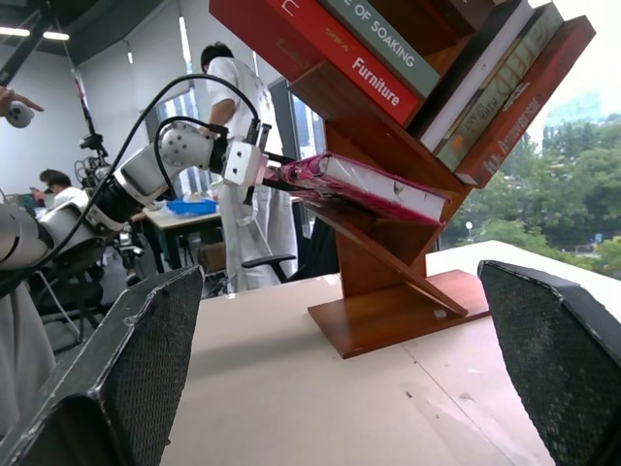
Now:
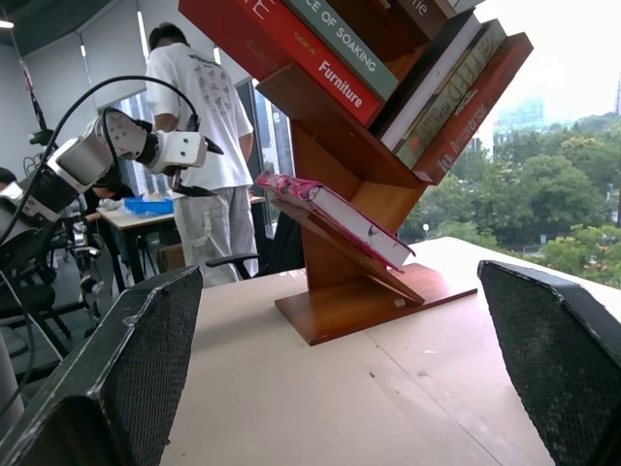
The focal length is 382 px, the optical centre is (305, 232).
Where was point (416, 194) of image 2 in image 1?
[460, 198]
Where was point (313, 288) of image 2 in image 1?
[348, 296]
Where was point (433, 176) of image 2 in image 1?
[478, 178]
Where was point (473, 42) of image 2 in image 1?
[524, 29]
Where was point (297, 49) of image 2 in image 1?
[328, 47]
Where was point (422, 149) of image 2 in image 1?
[466, 150]
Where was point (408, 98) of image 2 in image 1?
[450, 94]
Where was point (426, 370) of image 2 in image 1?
[469, 392]
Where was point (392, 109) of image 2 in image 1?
[433, 106]
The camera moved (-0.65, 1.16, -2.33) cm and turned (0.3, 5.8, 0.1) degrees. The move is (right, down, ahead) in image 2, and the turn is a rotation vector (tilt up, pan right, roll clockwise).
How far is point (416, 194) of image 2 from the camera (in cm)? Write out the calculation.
In image 1: (460, 198)
Lens distortion: small
Without the rotation = (460, 198) rotated by (-0.3, -5.8, -0.1) degrees = (416, 201)
Disparity in y = 201 - 194 = 7 px, too small to triangulate
Estimated depth ≈ 53.4 cm
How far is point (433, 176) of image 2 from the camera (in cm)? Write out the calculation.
In image 1: (478, 178)
Lens distortion: small
Without the rotation = (478, 178) rotated by (-0.3, -5.8, -0.1) degrees = (433, 182)
Disparity in y = 182 - 176 = 6 px, too small to triangulate
Estimated depth ≈ 50.2 cm
